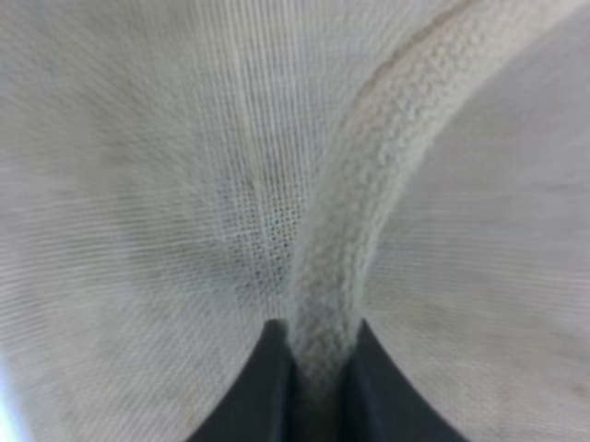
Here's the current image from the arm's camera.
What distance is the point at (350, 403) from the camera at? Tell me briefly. About 3.9 inches.
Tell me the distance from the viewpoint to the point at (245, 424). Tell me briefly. That's 3.2 inches.
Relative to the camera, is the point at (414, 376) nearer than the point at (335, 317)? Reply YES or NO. NO
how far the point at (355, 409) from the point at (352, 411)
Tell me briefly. That's roughly 0.1 inches.
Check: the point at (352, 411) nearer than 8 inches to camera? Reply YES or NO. YES
